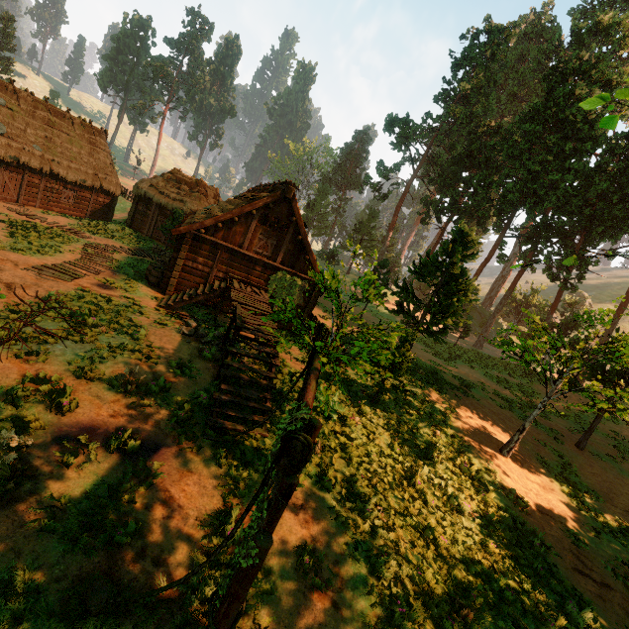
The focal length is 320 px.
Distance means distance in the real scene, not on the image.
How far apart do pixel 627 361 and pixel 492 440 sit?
644 cm

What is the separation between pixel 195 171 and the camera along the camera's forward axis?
255 feet

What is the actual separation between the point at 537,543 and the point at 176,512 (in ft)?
34.6

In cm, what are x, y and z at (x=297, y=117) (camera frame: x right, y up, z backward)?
(-422, 4937, -7921)

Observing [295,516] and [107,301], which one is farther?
[107,301]

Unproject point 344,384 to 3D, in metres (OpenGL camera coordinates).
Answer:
(1.30, -3.06, -13.83)

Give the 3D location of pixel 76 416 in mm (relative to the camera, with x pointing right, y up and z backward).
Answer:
(-5420, -2322, -7240)

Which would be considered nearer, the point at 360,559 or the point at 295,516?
the point at 360,559

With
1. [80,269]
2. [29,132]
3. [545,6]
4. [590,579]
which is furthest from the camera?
[545,6]

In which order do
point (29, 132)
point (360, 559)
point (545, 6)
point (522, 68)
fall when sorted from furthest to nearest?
point (545, 6)
point (522, 68)
point (29, 132)
point (360, 559)

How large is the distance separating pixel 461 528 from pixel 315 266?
45.3ft

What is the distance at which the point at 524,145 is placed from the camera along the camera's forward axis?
98.7 feet

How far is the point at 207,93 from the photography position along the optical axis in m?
70.7

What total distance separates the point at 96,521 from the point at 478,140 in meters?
45.0

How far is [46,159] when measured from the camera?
2444cm

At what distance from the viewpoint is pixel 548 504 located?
40.5 ft

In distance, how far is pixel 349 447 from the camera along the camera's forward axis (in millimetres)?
9687

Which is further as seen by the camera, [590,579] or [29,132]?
[29,132]

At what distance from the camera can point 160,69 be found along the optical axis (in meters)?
60.7

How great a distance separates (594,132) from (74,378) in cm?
4217

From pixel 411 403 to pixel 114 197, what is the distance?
32054mm

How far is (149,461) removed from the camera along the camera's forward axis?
701 cm

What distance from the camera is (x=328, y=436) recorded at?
984 cm
